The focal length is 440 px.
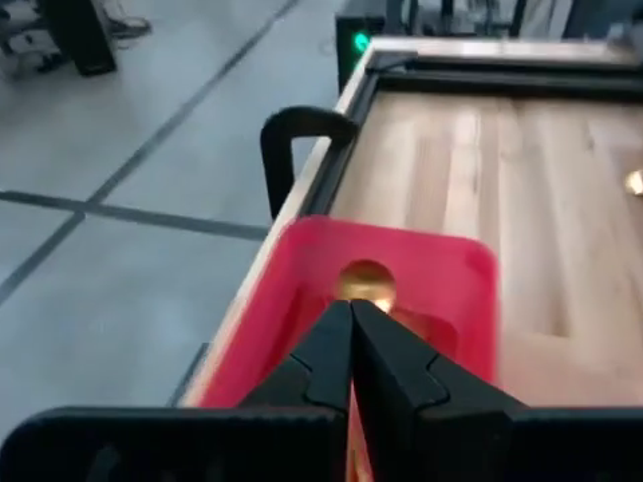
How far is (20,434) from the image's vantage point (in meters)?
0.034

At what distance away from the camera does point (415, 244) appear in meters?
0.263

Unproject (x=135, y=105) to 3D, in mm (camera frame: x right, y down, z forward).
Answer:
(-1100, -807, 2550)

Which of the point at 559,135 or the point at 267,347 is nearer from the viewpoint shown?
the point at 267,347

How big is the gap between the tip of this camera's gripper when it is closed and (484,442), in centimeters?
6.7

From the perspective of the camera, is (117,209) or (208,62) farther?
(208,62)

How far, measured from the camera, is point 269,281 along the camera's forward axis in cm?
25.4

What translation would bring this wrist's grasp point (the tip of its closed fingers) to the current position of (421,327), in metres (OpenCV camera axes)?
(0.054, 0.034, 0.162)

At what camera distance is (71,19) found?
2.846m

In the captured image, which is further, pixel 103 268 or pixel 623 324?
pixel 103 268

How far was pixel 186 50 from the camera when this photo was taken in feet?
10.269

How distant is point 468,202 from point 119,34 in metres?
3.897

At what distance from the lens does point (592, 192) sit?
0.377 meters

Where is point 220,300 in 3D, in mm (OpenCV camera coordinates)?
(-324, 191, 1384)

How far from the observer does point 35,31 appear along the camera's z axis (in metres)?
3.345

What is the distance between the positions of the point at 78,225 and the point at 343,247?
1.765 m

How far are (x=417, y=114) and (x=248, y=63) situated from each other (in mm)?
2629

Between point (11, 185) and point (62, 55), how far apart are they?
5.649 ft

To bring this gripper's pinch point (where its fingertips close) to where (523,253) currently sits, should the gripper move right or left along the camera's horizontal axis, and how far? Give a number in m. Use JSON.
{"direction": "right", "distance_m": 0.145}

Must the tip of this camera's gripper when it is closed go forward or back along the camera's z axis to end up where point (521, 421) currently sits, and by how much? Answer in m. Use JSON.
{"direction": "back", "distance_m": 0.073}

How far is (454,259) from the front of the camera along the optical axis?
0.260 meters

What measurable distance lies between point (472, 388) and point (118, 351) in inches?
55.06

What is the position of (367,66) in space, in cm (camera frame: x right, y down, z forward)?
(5.8, -22.0, 54.7)

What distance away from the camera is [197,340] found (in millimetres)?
1278

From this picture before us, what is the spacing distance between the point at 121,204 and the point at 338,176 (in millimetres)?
1678

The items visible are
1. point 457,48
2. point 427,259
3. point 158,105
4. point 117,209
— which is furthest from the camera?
point 158,105

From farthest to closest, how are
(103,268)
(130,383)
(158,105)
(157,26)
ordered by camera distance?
(157,26) > (158,105) > (103,268) > (130,383)
